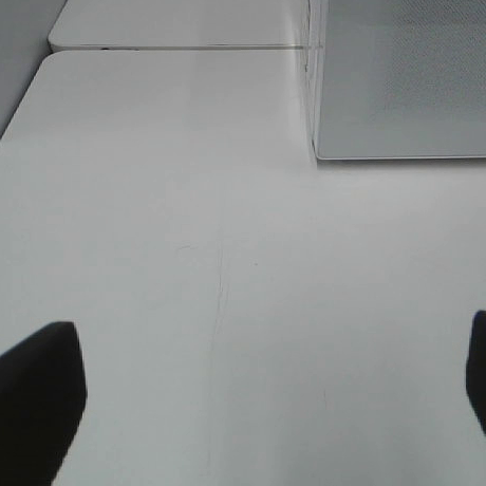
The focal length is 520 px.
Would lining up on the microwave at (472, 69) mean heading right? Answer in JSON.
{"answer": true}

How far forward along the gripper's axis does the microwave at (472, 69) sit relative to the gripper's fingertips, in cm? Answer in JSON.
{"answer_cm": 34.7}

